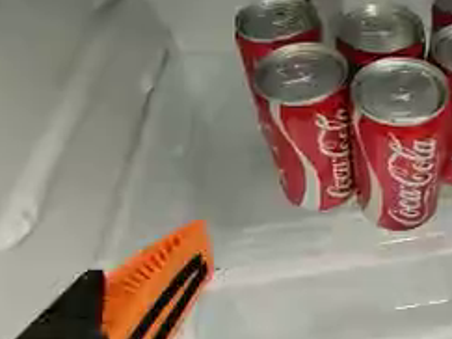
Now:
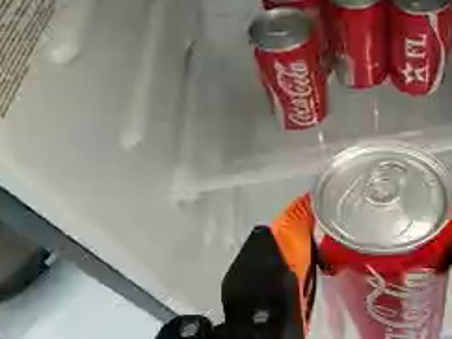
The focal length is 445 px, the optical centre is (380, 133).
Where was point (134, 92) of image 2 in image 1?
[32, 159]
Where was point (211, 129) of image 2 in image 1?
[168, 200]
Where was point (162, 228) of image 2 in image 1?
out of view
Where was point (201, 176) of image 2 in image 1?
hidden
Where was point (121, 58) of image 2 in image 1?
[12, 111]
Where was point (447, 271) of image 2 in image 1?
moved
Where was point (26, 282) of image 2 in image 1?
out of view
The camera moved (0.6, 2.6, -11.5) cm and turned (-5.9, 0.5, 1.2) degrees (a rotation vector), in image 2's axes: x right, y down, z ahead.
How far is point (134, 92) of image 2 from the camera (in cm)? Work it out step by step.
In image 1: (32, 159)
Lens distortion: small
With the camera's turn undone = (32, 159) rotated by (5.9, -0.5, -1.2) degrees = (26, 121)
Disparity in x = 26 - 134 = -108 px
Pixels from centre = 26 - 380 = -354 px
Depth = (focal length * move right - pixels from centre * move ahead) / disparity = (445 * 0.6 - (-354) * (-11.5)) / (-108) = (267 - 4071) / (-108) = -3804 / (-108) = 35.2 cm
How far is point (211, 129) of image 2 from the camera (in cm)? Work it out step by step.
In image 1: (168, 200)
Lens distortion: small
With the camera's turn undone = (168, 200) rotated by (5.9, -0.5, -1.2) degrees = (166, 158)
Disparity in x = 166 - 211 = -45 px
Pixels from centre = 166 - 380 = -214 px
Depth = (focal length * move right - pixels from centre * move ahead) / disparity = (445 * 0.6 - (-214) * (-11.5)) / (-45) = (267 - 2461) / (-45) = -2194 / (-45) = 48.8 cm
